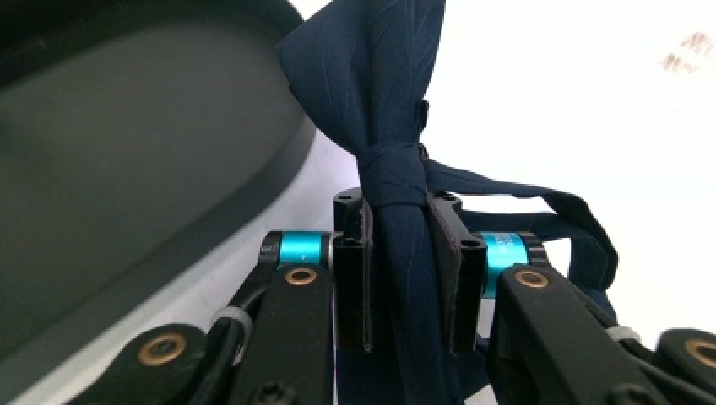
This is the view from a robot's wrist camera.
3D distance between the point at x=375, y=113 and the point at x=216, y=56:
6.0 in.
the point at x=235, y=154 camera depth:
6.8 in.
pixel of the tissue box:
No tissue box visible.
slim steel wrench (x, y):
Not in this picture.
